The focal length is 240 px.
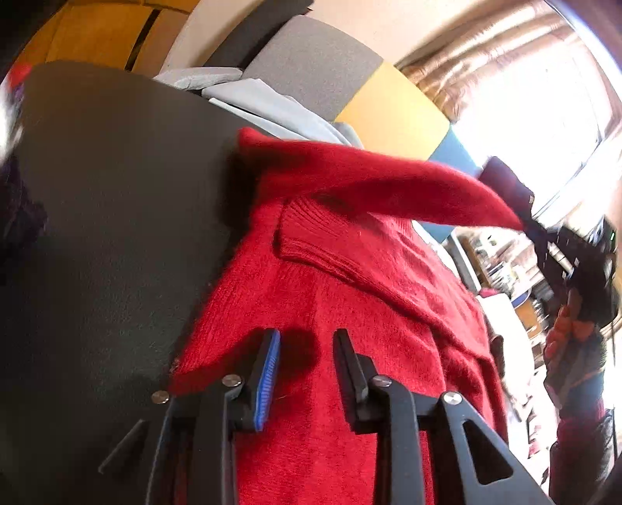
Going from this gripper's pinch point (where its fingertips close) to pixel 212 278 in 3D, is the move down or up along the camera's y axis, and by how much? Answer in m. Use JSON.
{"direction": "up", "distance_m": 0.029}

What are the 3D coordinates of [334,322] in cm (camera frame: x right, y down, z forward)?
(1.8, 3.3, 14.6)

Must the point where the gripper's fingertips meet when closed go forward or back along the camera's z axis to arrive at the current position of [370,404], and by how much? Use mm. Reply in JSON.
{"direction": "back", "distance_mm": 60}

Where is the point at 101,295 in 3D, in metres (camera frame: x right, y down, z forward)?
(-0.100, 0.013, 0.084)

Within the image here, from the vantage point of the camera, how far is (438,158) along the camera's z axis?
79.6 centimetres

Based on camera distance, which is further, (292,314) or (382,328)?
(382,328)

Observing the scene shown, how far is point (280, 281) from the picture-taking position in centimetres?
14.6

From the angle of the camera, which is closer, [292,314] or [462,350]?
[292,314]

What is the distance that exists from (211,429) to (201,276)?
3.60 inches

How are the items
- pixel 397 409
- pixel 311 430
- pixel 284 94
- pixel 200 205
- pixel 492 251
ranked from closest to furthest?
pixel 397 409
pixel 311 430
pixel 200 205
pixel 284 94
pixel 492 251

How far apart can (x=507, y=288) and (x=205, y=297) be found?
4.930 ft

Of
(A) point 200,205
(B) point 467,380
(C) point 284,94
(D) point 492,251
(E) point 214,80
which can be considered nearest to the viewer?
(A) point 200,205

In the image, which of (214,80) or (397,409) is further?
(214,80)

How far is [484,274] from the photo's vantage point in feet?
3.632

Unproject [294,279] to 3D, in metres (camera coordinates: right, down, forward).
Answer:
(-0.007, 0.006, 0.152)

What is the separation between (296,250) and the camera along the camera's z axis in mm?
160

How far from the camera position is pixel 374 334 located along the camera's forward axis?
0.158 metres

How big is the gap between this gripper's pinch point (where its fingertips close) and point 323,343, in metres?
0.013

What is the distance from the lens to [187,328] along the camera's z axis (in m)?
0.106

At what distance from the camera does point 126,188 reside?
12.4 centimetres

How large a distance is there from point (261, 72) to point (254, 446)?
0.956 metres

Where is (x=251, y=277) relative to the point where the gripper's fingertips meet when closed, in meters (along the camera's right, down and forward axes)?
(-0.032, -0.030, 0.008)

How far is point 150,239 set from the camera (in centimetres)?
11.9

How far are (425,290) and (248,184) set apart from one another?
8.34 inches

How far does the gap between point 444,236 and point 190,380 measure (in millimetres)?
1185

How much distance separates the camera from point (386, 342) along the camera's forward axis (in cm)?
16.0

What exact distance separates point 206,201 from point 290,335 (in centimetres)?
11.6
